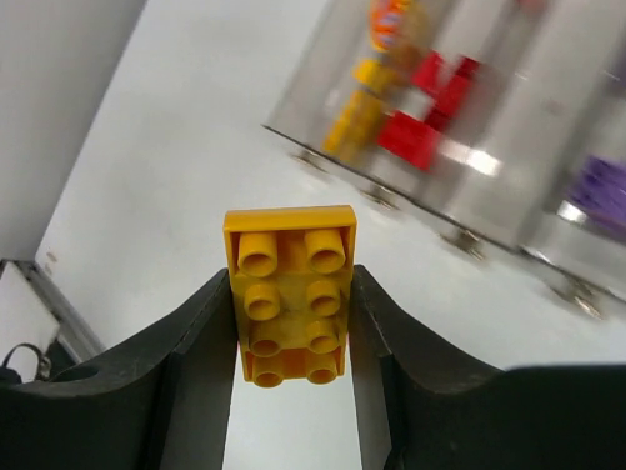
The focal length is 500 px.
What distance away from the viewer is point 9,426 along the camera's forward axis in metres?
0.04

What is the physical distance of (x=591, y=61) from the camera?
0.35 metres

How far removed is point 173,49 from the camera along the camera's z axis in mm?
640

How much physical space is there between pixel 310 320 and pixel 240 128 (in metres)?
0.44

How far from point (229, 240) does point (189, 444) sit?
0.05m

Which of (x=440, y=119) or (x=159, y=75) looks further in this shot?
(x=159, y=75)

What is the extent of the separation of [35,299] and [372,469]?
29.97 inches

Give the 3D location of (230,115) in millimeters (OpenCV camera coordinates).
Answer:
(-94, -136, 558)

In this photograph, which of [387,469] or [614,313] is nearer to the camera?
[387,469]

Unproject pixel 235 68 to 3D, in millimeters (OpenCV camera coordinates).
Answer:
(-90, -194, 565)

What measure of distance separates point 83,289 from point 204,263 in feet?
0.76

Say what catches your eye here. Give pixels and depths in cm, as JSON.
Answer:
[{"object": "yellow brick", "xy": [291, 291], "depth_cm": 13.3}]

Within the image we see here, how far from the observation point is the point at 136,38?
69.2 cm

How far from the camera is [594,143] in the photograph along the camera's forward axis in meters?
0.34

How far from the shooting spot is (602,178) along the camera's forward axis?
0.31 metres

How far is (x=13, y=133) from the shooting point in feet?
2.35

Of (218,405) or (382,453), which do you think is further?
(218,405)

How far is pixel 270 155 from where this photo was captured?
1.686 ft
